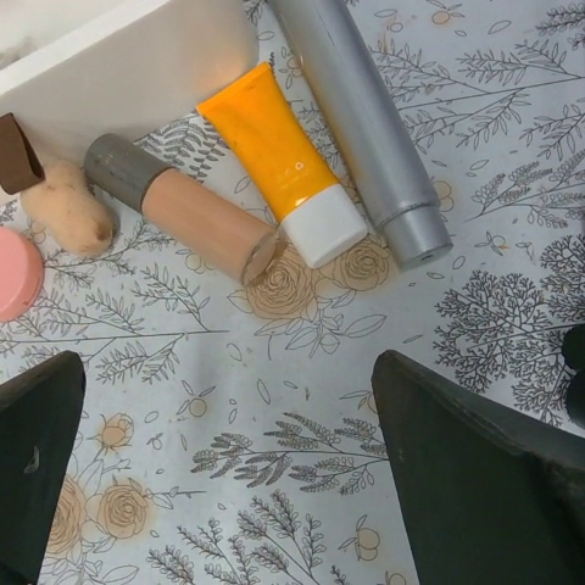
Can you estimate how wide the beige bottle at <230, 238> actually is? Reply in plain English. That'd be about 3.0 cm.
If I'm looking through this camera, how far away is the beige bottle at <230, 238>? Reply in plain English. 25.1 cm.
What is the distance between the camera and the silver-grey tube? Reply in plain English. 25.5 cm, roughly.
